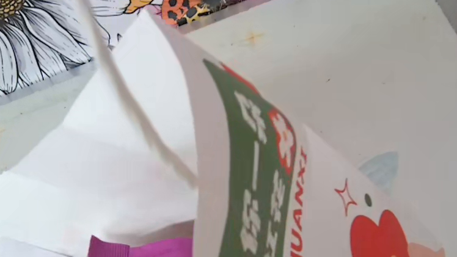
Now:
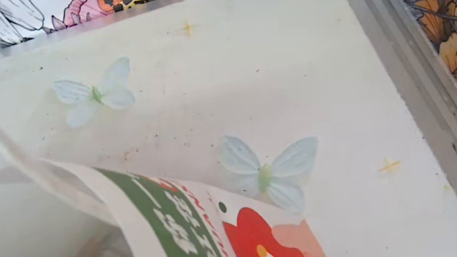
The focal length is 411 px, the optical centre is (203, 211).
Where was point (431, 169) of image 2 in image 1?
out of view
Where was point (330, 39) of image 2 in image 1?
[413, 41]
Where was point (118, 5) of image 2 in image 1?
[181, 19]
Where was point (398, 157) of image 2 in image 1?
out of view
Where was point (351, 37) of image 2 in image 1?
[437, 37]
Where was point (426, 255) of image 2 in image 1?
out of view
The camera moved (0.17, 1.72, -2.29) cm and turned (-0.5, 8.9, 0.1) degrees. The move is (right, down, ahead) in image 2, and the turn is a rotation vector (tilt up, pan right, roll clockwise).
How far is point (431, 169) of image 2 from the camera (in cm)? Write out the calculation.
In image 1: out of view, so can't triangulate
Estimated depth ≈ 41.1 cm
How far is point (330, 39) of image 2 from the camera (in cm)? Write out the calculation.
In image 1: (413, 41)
Lens distortion: small, but non-square pixels can throw off triangulation
Estimated depth ≈ 51.0 cm
